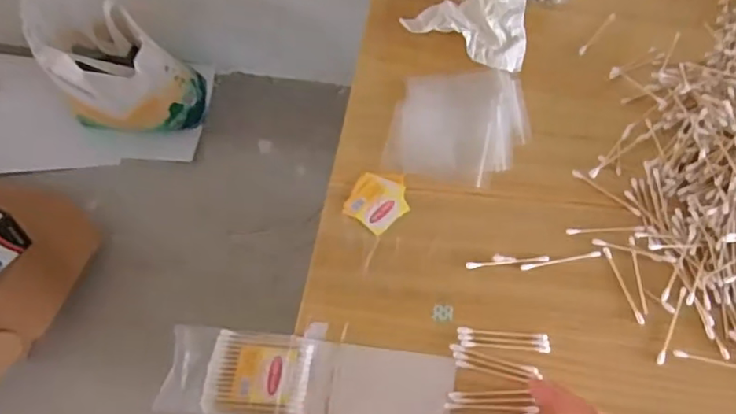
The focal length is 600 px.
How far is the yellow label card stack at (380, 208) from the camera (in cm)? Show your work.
Edges: (358, 178), (409, 212)
Actual size ≈ 5.8 cm
Apparent size = √((409 - 358)² + (212 - 178)²) = 61 px
Depth = focal length × actual size / apparent size = 600 × 5.8 / 61 = 57.0 cm
